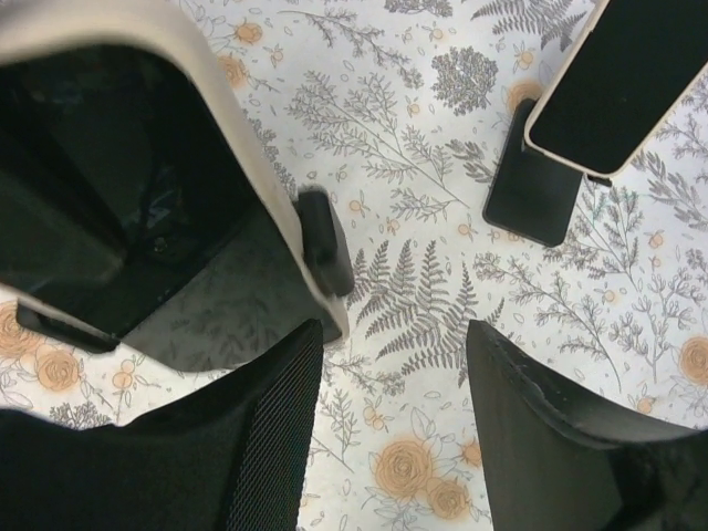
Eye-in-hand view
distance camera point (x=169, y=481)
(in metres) Point (x=169, y=481) sits about 0.054 metres away.
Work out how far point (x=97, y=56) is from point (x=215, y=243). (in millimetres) The distance is about 60 millimetres.
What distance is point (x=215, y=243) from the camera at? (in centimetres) 13.4 centimetres.
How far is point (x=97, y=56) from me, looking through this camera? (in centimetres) Close to 8.1 centimetres.
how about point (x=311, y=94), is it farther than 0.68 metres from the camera no
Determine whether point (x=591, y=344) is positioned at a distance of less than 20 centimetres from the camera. no
